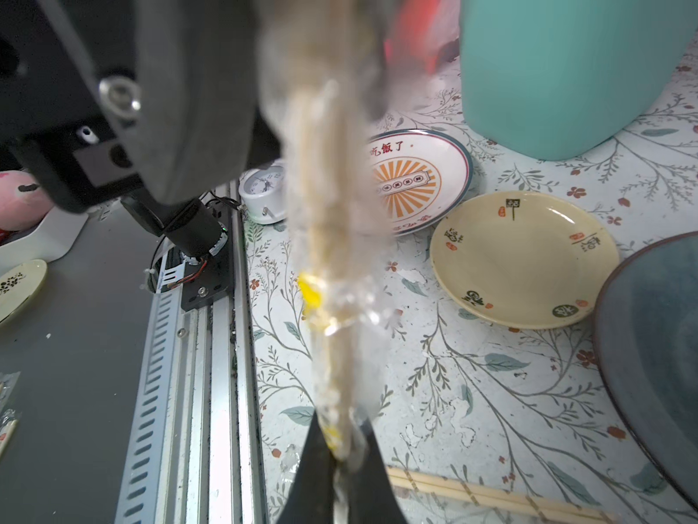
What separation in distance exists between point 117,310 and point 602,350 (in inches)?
21.47

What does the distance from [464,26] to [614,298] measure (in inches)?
12.06

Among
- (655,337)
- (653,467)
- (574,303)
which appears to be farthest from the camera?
(574,303)

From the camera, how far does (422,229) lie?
0.35m

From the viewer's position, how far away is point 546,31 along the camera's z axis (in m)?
0.27

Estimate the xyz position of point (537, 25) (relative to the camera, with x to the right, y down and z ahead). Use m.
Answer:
(0.173, -0.202, 0.269)

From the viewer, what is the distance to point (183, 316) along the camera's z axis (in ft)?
1.21

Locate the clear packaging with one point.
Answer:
(336,281)

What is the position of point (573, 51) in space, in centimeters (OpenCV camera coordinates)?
(20.2, -17.6, 26.6)

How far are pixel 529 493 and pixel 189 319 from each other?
364 millimetres

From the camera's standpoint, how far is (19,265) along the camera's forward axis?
1.732ft

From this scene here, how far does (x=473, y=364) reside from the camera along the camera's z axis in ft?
0.81

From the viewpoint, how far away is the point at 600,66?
0.889ft

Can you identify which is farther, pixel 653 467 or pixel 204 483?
pixel 204 483

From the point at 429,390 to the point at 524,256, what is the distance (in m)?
0.15

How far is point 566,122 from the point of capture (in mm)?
316

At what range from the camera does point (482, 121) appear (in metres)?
0.40

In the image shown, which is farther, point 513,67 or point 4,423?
point 4,423
